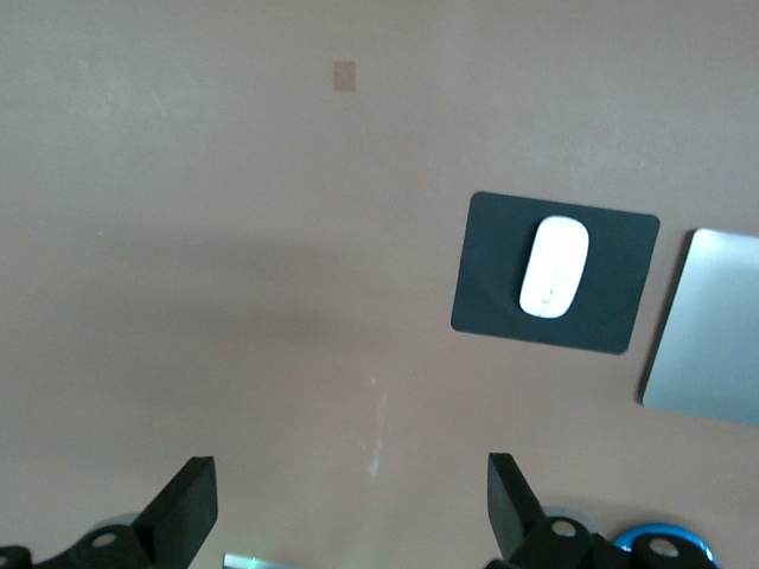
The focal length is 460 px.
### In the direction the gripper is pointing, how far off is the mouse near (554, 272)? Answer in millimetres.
338 mm.

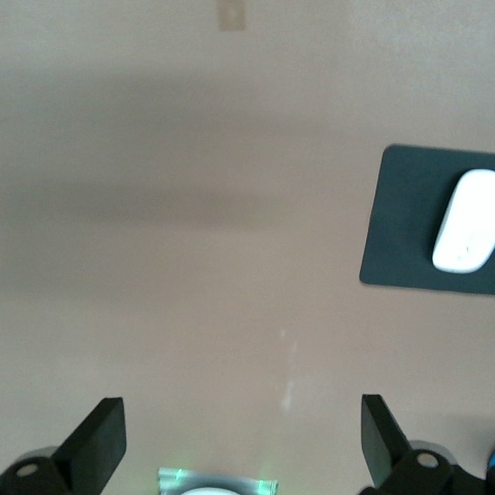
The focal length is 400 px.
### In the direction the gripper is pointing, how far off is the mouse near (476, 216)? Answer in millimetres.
241 mm.

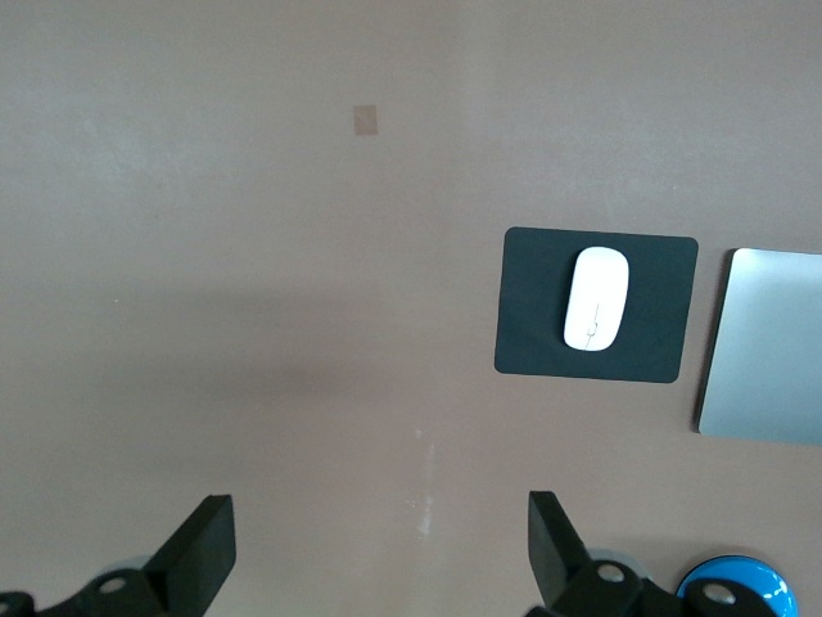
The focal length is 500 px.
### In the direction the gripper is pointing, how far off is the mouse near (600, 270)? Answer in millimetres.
359 mm.

